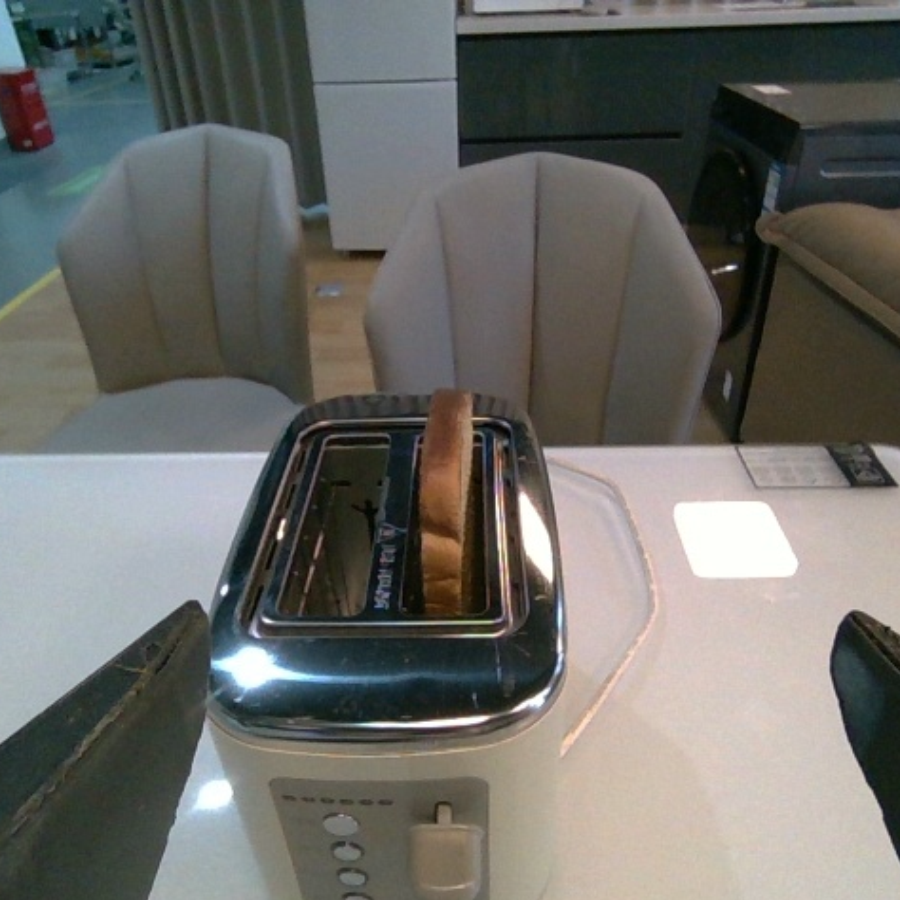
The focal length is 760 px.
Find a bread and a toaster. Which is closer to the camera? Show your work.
Bread: at (447, 507), depth ≈ 33.4 cm
Toaster: at (388, 731), depth ≈ 27.1 cm
Compare the depths: 27.1 < 33.4
Closer to the camera: toaster
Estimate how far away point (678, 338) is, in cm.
104.8
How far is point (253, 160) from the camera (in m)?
1.318
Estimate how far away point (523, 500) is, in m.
0.375
